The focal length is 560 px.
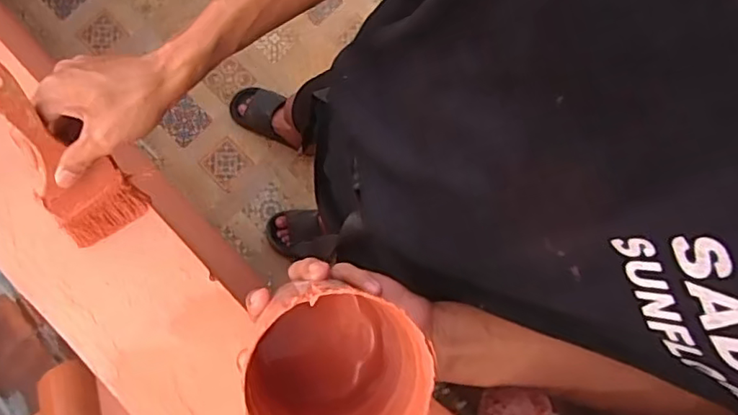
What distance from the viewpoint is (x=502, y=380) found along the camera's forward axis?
44.3 cm

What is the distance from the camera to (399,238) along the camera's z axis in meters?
0.42

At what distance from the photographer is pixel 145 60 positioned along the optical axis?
1.255 ft

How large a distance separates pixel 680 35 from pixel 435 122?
17.6 cm

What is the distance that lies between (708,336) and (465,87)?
0.542 feet

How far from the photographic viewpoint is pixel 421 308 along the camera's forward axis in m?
0.43

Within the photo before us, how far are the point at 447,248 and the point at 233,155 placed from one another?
1146 mm

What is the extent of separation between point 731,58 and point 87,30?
157.3cm

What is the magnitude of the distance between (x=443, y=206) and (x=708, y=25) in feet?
0.65

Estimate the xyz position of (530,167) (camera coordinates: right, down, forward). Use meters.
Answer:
(0.079, -0.022, 0.305)

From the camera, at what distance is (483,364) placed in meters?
0.44

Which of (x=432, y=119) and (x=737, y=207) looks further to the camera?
(x=432, y=119)

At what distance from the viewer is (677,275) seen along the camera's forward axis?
25.4cm

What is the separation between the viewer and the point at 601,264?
0.28 m

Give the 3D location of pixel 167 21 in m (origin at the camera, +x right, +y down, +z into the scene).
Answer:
(-0.574, -0.530, 1.497)

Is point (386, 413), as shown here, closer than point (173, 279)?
Yes

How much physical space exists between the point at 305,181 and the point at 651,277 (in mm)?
1263

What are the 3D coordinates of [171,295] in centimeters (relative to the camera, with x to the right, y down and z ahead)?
(-17.1, 7.6, 47.3)

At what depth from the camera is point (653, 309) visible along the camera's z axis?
0.27 metres

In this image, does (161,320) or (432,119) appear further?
(161,320)

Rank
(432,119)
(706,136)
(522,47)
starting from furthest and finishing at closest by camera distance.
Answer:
(432,119) > (522,47) > (706,136)

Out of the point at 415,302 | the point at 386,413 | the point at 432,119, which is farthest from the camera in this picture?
the point at 415,302

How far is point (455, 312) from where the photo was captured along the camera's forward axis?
444 mm
